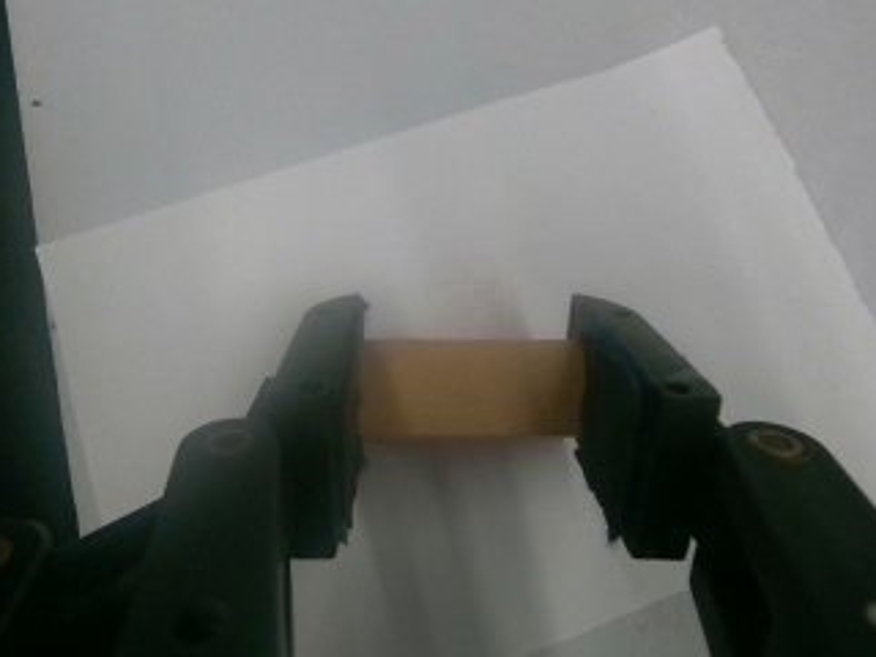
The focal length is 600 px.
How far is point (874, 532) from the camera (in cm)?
5.6
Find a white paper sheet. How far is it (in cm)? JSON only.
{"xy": [606, 187], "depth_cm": 12.4}
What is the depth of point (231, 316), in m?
0.12
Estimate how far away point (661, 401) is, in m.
0.07
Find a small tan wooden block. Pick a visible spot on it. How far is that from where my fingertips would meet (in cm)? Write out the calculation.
Where the fingertips would meet: pixel (464, 373), depth ≈ 11.2 cm
Small tan wooden block: pixel (450, 390), depth ≈ 8.6 cm
Forward = object depth - fingertip depth = 8.6 - 11.2 = -2.6 cm
Right of the fingertips ≈ -0.4 cm
Down from the fingertips ≈ 0.0 cm
Distance = sqrt(forward^2 + right^2 + down^2) = sqrt((-2.6)^2 + (-0.4)^2 + 0.0^2) = 2.6 cm
